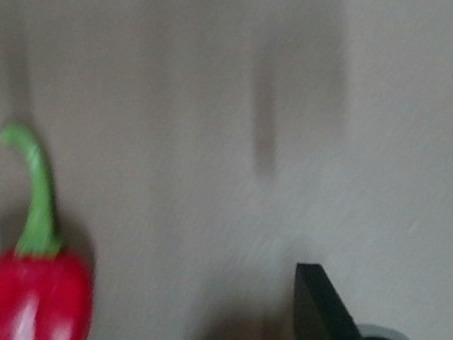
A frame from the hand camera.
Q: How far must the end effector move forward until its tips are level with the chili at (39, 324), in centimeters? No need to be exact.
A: 2 cm along the approach axis.
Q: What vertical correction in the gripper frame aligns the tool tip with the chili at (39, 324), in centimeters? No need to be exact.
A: Move the gripper 2 cm down.
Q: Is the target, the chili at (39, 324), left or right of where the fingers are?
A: Left, judging by the image.
